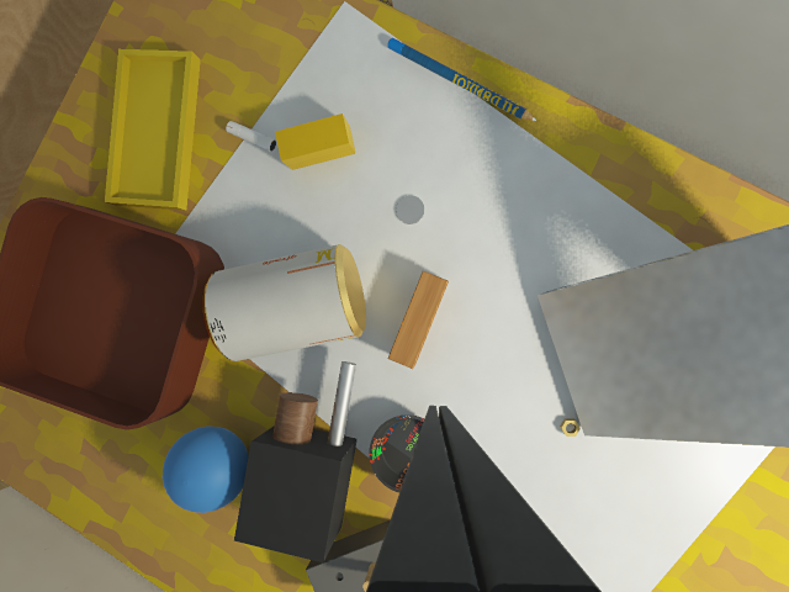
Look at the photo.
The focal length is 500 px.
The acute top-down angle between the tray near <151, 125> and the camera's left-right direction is 85 degrees.
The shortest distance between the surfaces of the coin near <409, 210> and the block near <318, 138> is 0.056m.
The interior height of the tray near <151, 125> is 0.010m.
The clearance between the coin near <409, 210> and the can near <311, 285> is 0.052m.
